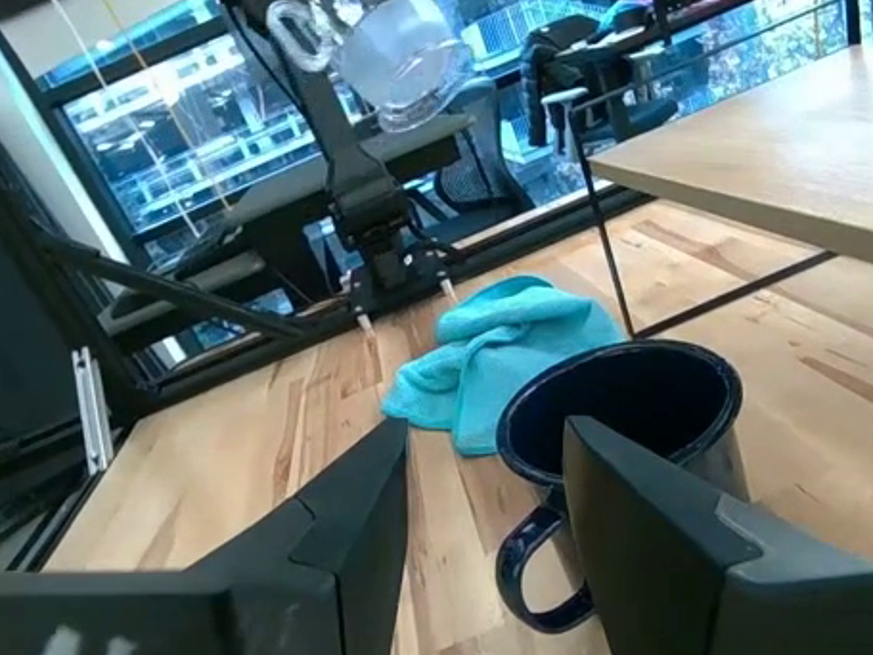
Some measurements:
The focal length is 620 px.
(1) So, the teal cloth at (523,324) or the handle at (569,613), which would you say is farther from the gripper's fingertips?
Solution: the teal cloth
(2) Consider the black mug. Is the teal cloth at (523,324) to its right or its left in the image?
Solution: left
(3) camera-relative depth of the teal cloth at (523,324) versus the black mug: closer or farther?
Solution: farther
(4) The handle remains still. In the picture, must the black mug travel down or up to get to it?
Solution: down
